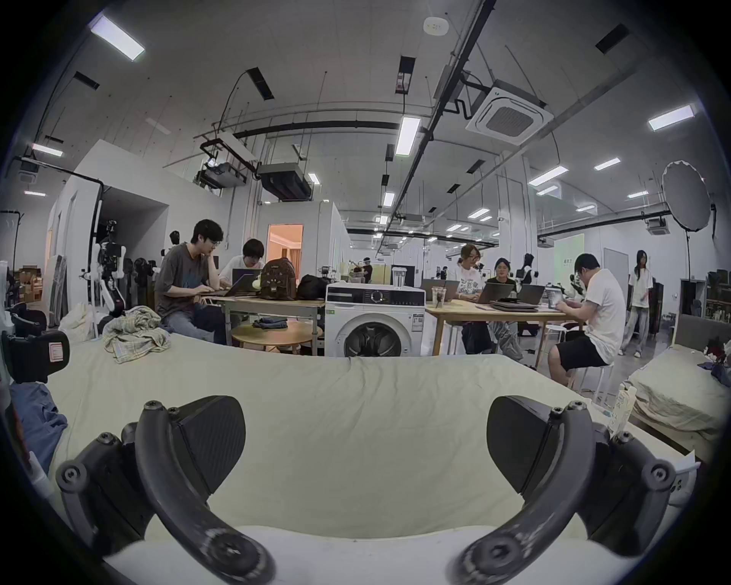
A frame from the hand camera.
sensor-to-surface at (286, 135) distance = 487 cm
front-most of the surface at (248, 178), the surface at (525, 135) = the surface at (525, 135)
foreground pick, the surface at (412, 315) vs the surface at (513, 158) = the surface at (412, 315)
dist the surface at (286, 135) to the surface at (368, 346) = 640 cm
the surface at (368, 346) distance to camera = 135 cm
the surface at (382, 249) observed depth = 800 cm
